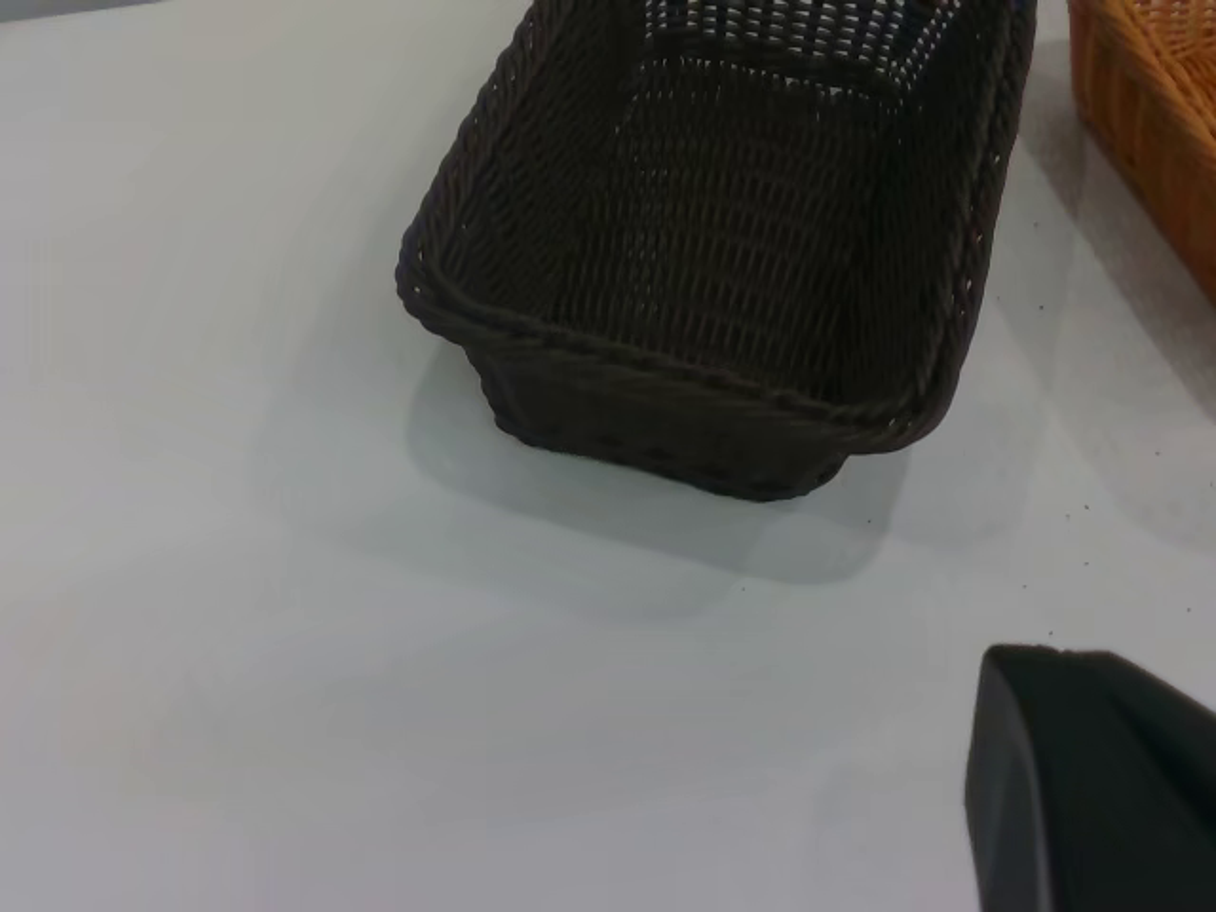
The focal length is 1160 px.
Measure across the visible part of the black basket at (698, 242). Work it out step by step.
Actual size ~ 20.1 cm
Edge pixels: (446, 158), (986, 269)
Apparent size = sqrt((986 - 446)**2 + (269 - 158)**2) = 551 px
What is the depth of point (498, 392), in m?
0.455
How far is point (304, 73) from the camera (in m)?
0.612
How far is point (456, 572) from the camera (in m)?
0.452
